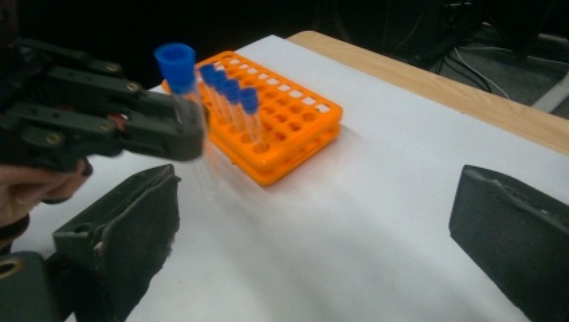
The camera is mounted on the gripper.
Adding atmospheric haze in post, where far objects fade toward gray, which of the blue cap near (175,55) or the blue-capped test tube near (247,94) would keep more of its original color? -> The blue cap.
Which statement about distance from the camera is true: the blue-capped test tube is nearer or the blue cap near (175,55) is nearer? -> The blue cap is nearer.
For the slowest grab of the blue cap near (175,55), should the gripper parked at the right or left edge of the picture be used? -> Right.
